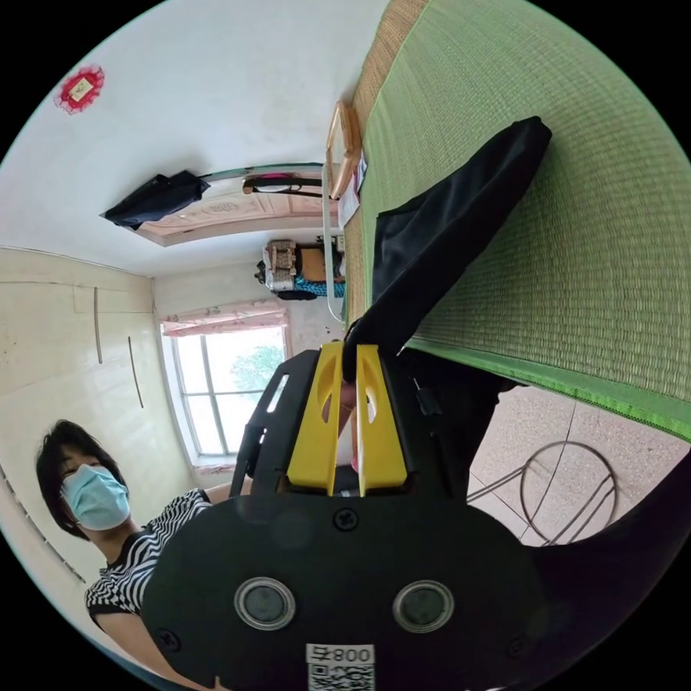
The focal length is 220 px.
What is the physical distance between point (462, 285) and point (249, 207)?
6.947 feet

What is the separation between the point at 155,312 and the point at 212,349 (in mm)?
1308

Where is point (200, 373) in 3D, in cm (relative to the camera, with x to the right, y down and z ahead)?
(-268.3, 50.5, 355.8)

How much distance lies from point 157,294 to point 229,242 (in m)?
2.06

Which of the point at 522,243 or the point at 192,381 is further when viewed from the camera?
the point at 192,381

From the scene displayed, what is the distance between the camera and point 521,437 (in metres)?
0.70

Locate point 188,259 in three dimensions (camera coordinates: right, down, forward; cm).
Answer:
(-223.7, -123.9, 255.9)

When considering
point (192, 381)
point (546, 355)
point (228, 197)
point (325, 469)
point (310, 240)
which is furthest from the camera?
point (192, 381)

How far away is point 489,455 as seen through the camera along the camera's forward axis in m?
0.88

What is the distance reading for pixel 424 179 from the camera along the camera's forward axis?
0.36m

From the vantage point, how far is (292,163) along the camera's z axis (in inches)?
44.19

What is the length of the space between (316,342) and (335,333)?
0.33 m

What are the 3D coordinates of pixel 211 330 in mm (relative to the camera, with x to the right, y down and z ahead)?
(-2170, -250, 3198)

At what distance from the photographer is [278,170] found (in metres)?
1.13

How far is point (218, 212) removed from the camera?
5.419 feet

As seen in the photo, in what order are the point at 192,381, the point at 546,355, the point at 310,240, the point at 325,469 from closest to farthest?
the point at 325,469
the point at 546,355
the point at 310,240
the point at 192,381

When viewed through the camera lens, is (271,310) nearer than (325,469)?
No

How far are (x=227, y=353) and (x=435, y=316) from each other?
12.636ft

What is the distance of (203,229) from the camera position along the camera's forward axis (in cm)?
197.0

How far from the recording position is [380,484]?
0.192ft

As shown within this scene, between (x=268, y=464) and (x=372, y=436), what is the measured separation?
0.118 feet

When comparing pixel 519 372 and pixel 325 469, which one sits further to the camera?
pixel 519 372

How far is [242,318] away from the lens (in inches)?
128.25
